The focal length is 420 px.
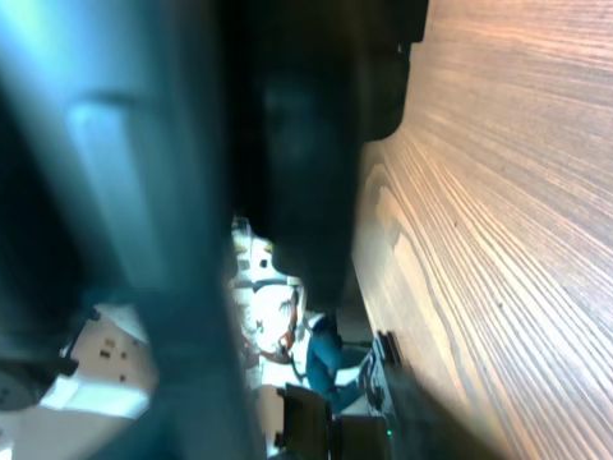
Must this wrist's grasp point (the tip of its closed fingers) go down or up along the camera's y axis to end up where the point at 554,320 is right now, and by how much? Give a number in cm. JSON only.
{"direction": "down", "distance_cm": 2.0}

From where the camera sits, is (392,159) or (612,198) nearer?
(612,198)

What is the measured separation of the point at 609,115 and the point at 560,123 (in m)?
0.039

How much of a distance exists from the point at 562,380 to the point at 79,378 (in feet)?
1.050

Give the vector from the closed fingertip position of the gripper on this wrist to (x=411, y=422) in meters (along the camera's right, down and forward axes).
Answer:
(0.115, 0.171, 0.348)

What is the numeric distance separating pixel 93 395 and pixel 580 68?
396 mm

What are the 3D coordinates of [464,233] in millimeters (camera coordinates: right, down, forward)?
(143, 3, 376)

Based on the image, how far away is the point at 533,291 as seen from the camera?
0.904 ft

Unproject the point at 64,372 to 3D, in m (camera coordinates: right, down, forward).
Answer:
(-0.173, 0.102, 0.291)

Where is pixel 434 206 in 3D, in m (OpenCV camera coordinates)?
(0.138, -0.025, 0.446)

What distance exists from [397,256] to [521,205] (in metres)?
0.260

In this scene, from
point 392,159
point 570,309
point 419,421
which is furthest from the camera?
point 392,159

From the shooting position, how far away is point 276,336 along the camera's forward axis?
2.596 meters

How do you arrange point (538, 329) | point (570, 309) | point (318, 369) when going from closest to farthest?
point (570, 309) → point (538, 329) → point (318, 369)

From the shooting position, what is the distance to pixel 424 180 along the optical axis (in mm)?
480

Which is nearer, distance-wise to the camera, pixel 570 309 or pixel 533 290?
pixel 570 309

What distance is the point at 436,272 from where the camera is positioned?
16.83 inches

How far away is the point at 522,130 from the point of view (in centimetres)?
30.3

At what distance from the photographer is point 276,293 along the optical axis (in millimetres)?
2563

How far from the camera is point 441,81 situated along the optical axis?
17.98 inches

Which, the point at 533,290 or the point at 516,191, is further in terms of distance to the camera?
the point at 516,191

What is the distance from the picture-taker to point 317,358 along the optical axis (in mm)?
2363

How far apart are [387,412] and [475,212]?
267 millimetres

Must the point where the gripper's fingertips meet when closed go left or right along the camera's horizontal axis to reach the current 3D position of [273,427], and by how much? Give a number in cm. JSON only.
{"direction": "left", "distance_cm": 2.8}

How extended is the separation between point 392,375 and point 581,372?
11.23 inches

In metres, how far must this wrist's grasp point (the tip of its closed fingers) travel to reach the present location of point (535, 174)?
0.259

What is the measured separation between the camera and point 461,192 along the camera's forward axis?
386 millimetres
